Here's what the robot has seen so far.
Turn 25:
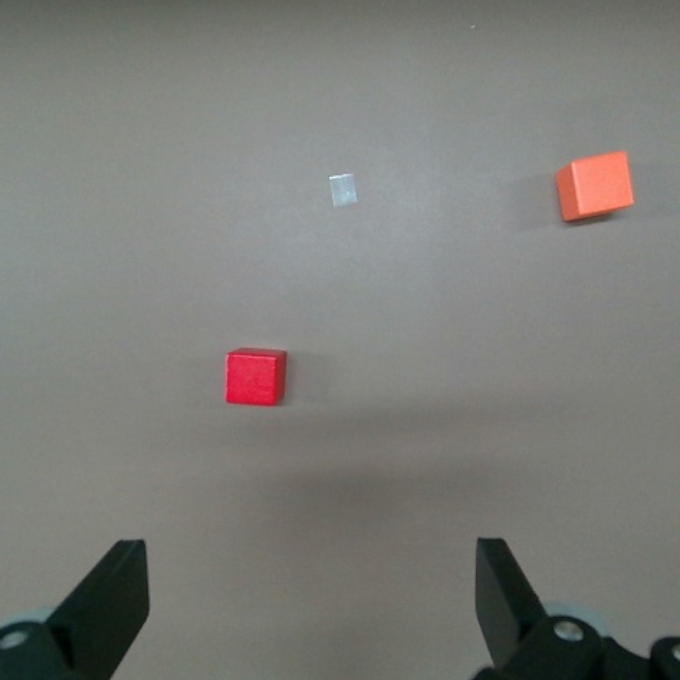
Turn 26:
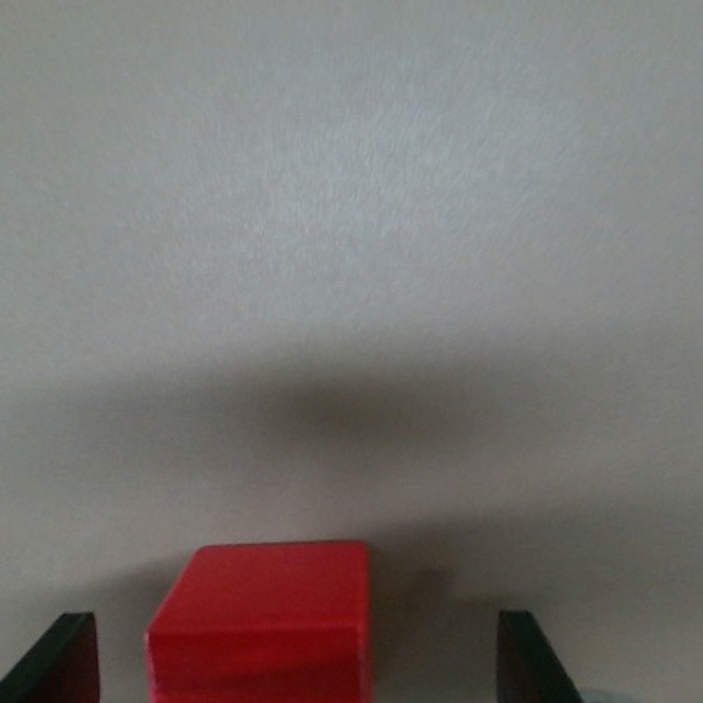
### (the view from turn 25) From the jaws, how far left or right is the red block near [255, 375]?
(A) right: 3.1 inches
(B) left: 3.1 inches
(B) left: 3.1 inches

